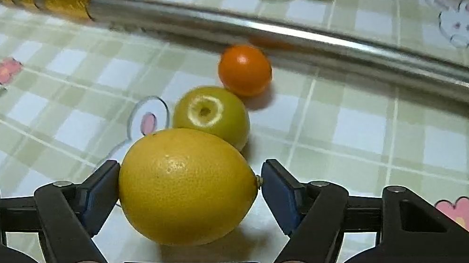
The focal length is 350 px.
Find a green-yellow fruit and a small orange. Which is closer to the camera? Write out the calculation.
Green-yellow fruit: at (211, 115), depth: about 20.4 cm
Small orange: at (246, 70), depth: about 24.1 cm
Compare the depths: 20.4 < 24.1
Answer: green-yellow fruit
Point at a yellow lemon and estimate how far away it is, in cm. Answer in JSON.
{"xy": [188, 185], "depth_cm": 12.3}
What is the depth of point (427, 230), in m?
0.066
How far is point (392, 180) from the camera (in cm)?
19.2
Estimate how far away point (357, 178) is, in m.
0.199
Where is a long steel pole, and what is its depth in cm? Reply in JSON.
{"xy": [302, 34], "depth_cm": 25.6}
